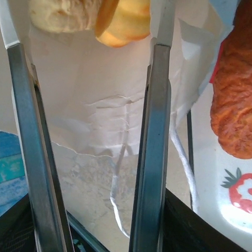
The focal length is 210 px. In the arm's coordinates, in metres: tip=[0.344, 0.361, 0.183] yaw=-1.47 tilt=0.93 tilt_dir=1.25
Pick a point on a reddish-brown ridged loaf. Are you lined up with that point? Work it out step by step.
Reddish-brown ridged loaf: pixel (241, 93)
Going straight down, the gripper lands at: (223, 144)
Gap right in the image ≈ 0.016 m
Gap up in the image ≈ 0.045 m
Image right, in the arm's axes = (cos(yaw), sin(yaw)) = (cos(-1.47), sin(-1.47)) = (0.101, -0.995)
Image up, in the arm's axes = (-sin(yaw), cos(yaw)) = (0.995, 0.101)
Move = gap right × image right + gap up × image up = 0.016 × (0.101, -0.995) + 0.045 × (0.995, 0.101) = (0.046, -0.011) m
Goal = tip + move = (0.344, 0.361) + (0.046, -0.011) = (0.390, 0.350) m
Distance to move = √(0.046² + (-0.011)²) = 0.047 m
Lined up (within 0.02 m)? 0.047 ≥ 0.02, so no
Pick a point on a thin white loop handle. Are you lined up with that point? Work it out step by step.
Thin white loop handle: pixel (114, 190)
Going straight down, the gripper lands at: (223, 144)
Gap right in the image ≈ -0.171 m
Gap up in the image ≈ -0.117 m
Image right, in the arm's axes = (cos(yaw), sin(yaw)) = (cos(-1.47), sin(-1.47)) = (0.101, -0.995)
Image up, in the arm's axes = (-sin(yaw), cos(yaw)) = (0.995, 0.101)
Move = gap right × image right + gap up × image up = -0.171 × (0.101, -0.995) + (-0.117) × (0.995, 0.101) = (-0.134, 0.158) m
Goal = tip + move = (0.344, 0.361) + (-0.134, 0.158) = (0.210, 0.519) m
Distance to move = √((-0.134)² + 0.158²) = 0.207 m
Lined up (within 0.02 m)? 0.207 ≥ 0.02, so no
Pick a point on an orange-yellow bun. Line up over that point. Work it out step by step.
Orange-yellow bun: pixel (125, 22)
Going straight down, the gripper lands at: (223, 144)
Gap right in the image ≈ -0.065 m
Gap up in the image ≈ 0.108 m
Image right, in the arm's axes = (cos(yaw), sin(yaw)) = (cos(-1.47), sin(-1.47)) = (0.101, -0.995)
Image up, in the arm's axes = (-sin(yaw), cos(yaw)) = (0.995, 0.101)
Move = gap right × image right + gap up × image up = -0.065 × (0.101, -0.995) + 0.108 × (0.995, 0.101) = (0.101, 0.076) m
Goal = tip + move = (0.344, 0.361) + (0.101, 0.076) = (0.445, 0.437) m
Distance to move = √(0.101² + 0.076²) = 0.126 m
Lined up already (within 0.02 m)? 0.126 ≥ 0.02, so no
